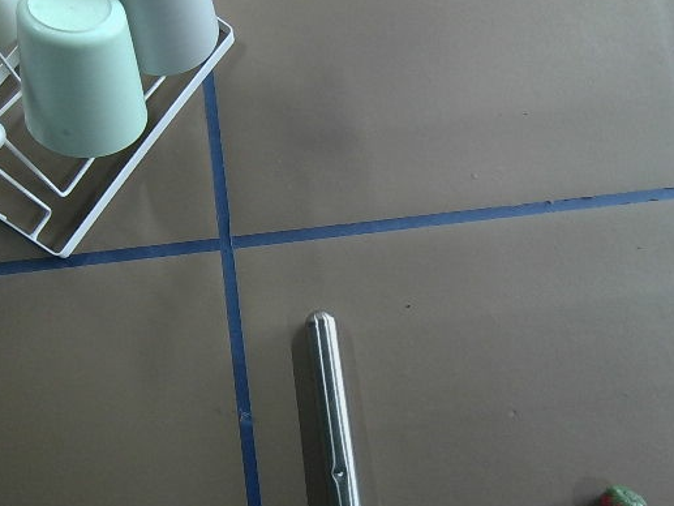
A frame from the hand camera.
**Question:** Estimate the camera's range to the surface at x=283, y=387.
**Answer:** 17.9in or so.

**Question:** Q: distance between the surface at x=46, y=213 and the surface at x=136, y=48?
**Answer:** The distance is about 6.1in.

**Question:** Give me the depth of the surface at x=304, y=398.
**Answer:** 17.9in or so.

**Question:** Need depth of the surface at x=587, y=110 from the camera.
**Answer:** I'd estimate 20.5in.

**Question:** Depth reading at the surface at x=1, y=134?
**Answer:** Approximately 12.2in.

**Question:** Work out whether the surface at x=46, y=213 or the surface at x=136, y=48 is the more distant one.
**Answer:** the surface at x=46, y=213

